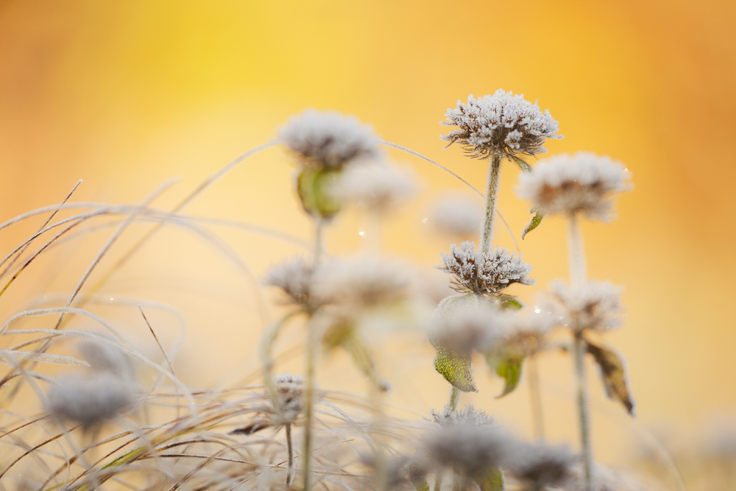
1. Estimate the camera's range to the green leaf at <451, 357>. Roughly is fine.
About 18 centimeters from the camera.
